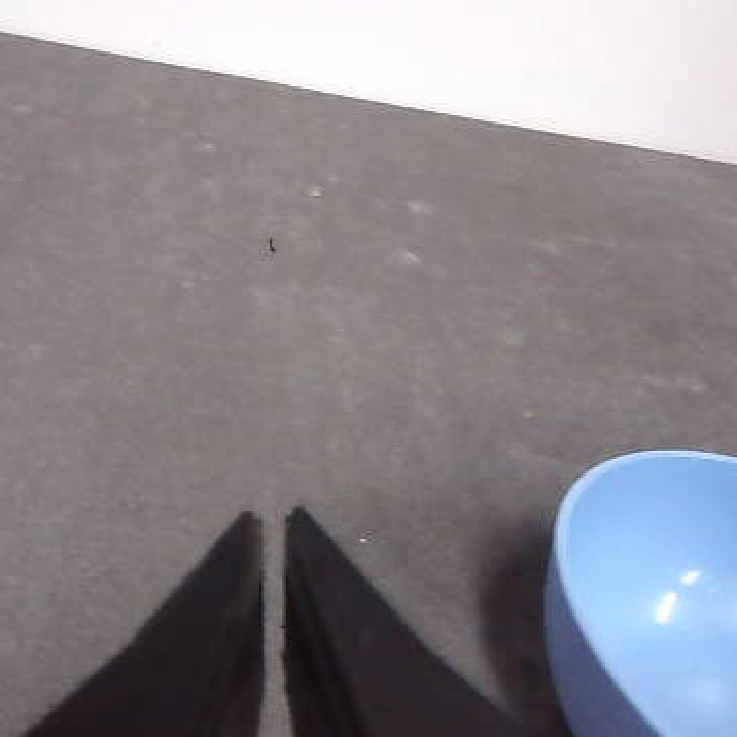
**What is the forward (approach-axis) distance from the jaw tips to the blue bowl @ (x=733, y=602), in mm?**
Roughly 139 mm ahead of the tips.

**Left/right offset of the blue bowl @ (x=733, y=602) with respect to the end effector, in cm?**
I'd say 14.3 cm right.

